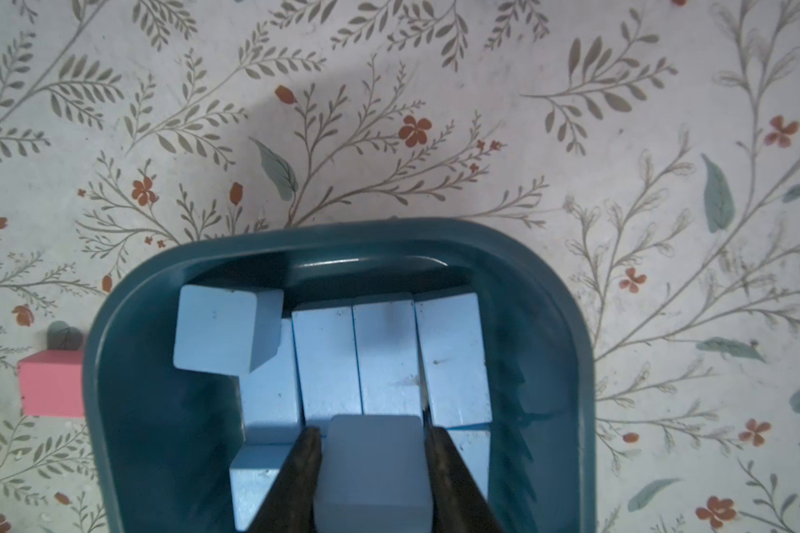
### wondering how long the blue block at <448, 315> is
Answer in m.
0.060 m

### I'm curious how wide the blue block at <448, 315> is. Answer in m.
0.028 m

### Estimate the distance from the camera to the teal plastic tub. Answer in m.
0.130 m

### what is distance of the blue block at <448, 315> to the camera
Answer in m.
0.146 m

